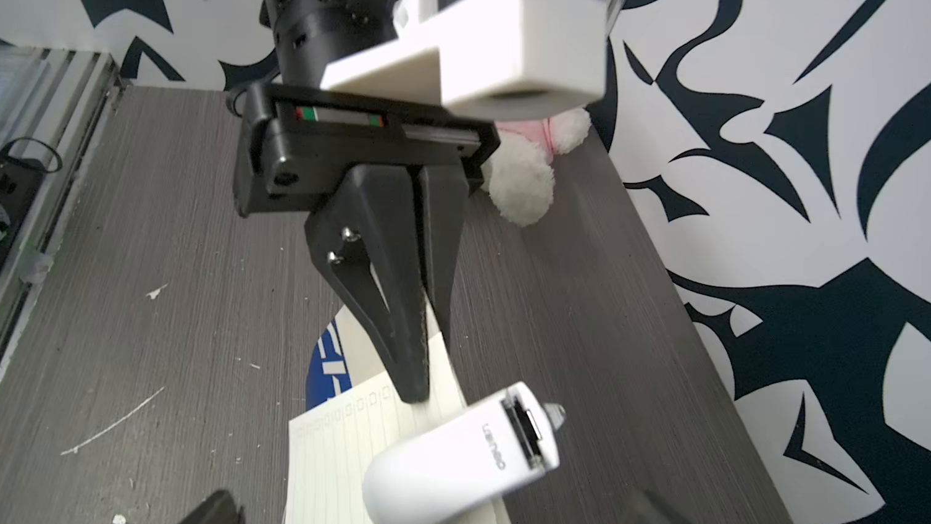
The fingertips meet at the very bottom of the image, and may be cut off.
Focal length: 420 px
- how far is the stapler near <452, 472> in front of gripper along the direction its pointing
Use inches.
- about 0.5 in
